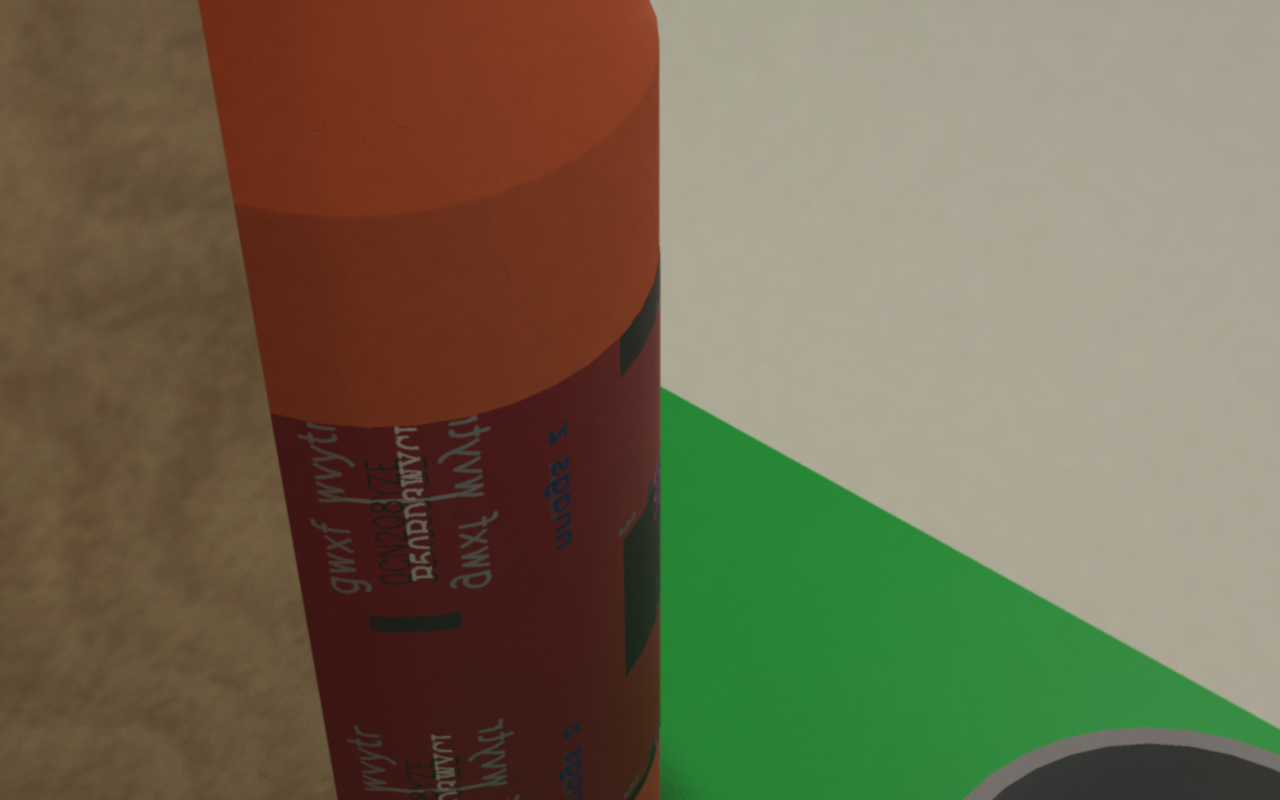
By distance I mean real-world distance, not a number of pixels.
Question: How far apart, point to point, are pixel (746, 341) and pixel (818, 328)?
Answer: roughly 6.0 centimeters

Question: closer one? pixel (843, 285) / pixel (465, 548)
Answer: Going with pixel (465, 548).

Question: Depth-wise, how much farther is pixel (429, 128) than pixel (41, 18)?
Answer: Pixel (429, 128) is 8.2 centimeters farther back.

